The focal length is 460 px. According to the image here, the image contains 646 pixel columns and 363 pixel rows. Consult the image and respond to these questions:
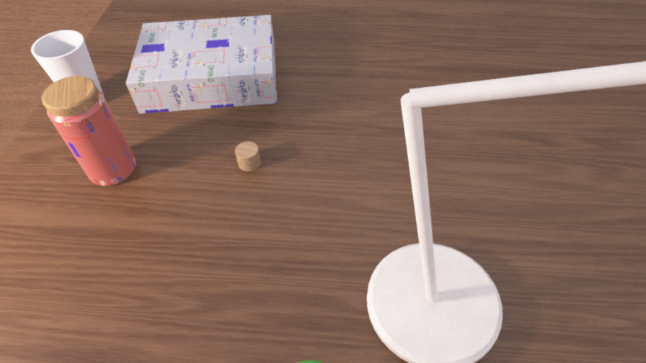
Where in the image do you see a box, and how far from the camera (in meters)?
(203, 64), 0.687 meters

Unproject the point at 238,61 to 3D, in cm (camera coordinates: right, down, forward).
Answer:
(-12.8, -18.1, 69.0)

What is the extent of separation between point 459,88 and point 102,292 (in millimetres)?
453

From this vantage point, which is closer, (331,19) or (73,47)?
(73,47)

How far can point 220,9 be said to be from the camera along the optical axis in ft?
2.943

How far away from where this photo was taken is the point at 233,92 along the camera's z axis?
27.31 inches

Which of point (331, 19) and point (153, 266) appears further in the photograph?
point (331, 19)

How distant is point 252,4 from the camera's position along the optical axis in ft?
2.974

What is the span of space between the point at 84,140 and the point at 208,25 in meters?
0.309

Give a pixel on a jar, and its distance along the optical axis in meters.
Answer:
[89, 129], 0.539 meters

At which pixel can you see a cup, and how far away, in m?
[66,62], 0.641 m

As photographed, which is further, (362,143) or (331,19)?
(331,19)

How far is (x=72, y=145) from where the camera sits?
21.86 inches

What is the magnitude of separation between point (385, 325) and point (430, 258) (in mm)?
100

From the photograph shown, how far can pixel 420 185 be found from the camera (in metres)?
0.337

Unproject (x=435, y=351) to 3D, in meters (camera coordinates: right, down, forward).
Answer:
(0.112, 0.168, 0.453)

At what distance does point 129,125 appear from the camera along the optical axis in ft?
2.274

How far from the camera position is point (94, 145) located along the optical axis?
556 millimetres

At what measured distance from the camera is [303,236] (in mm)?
562

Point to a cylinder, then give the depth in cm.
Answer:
(247,156), 61.1 cm

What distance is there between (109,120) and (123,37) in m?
0.357
